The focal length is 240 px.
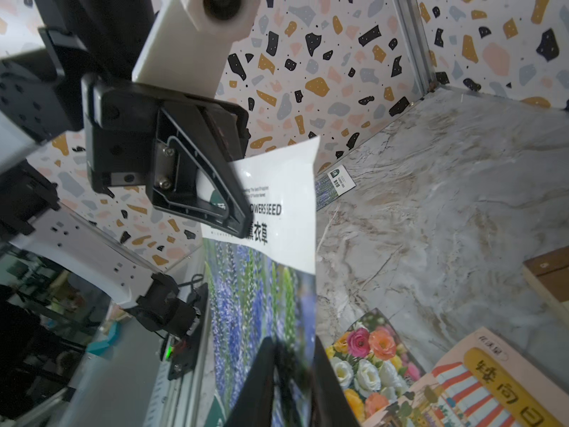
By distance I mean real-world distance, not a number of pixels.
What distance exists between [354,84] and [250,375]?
2.271ft

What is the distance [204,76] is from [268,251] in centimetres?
11.3

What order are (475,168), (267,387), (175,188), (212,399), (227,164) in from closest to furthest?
(267,387), (227,164), (175,188), (475,168), (212,399)

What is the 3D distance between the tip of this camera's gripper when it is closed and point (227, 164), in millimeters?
88

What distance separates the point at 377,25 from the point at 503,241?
1.749 feet

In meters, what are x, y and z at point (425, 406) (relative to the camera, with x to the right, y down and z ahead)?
(0.140, 0.177, 0.233)

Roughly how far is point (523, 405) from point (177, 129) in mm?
326

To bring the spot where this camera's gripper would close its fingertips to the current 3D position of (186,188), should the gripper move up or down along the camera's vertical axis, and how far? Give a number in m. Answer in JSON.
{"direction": "up", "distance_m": 0.065}

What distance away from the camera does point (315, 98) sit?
63.5 centimetres

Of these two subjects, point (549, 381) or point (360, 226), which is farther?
point (360, 226)

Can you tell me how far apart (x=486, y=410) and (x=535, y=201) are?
0.788 ft

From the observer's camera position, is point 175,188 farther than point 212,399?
No

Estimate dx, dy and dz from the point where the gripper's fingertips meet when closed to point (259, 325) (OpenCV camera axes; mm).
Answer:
(-14, -2, 14)

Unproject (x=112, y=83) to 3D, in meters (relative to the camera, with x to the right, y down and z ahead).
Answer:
(-0.086, -0.060, 0.121)

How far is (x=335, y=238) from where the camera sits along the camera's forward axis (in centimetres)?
45.9

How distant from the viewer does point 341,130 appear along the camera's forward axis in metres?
0.69

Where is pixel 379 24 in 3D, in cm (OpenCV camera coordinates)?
(22.8, -42.3, 56.3)

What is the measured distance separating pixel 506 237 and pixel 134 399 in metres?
0.72

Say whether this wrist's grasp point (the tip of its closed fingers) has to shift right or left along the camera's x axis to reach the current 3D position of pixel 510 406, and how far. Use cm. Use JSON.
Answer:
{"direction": "right", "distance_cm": 19.0}

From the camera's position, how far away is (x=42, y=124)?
203 millimetres

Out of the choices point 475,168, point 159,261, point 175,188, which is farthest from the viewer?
point 159,261

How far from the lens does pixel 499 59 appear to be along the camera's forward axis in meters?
0.42

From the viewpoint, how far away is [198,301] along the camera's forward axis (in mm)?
591

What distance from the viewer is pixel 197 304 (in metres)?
0.58

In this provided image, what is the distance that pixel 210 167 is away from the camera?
0.420 ft

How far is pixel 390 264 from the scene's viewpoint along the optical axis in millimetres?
356
